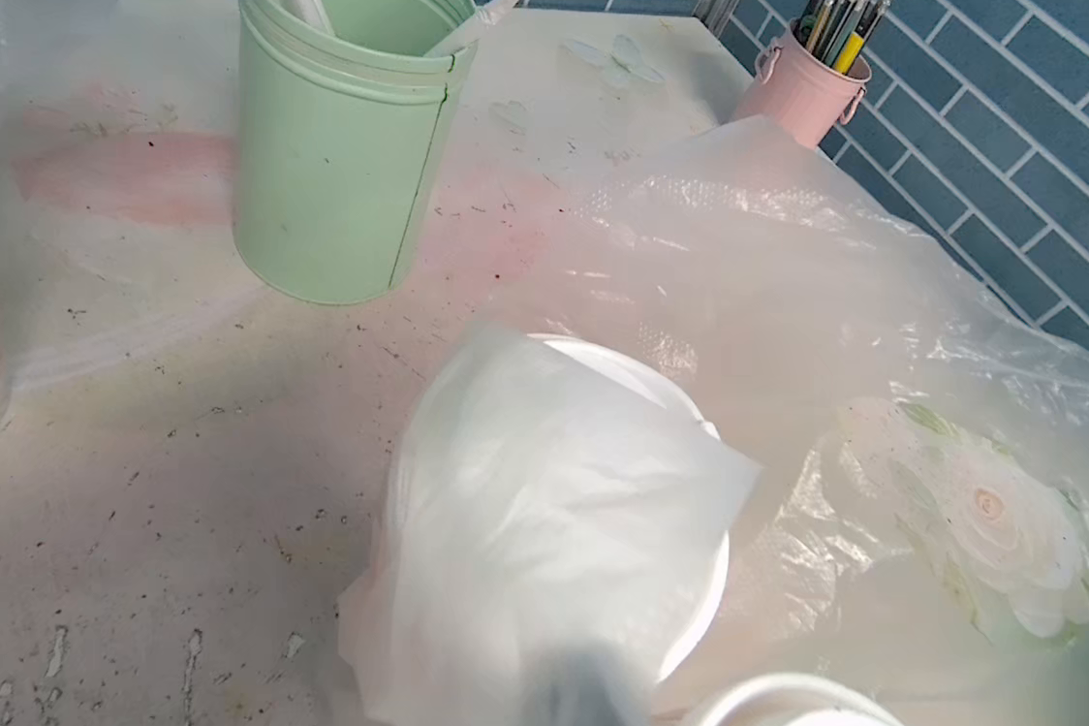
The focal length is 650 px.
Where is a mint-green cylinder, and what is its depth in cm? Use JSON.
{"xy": [348, 104], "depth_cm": 29.5}
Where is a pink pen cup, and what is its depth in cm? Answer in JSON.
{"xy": [800, 91], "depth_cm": 62.1}
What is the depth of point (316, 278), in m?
0.364
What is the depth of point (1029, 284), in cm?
69.1
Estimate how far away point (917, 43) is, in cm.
72.9
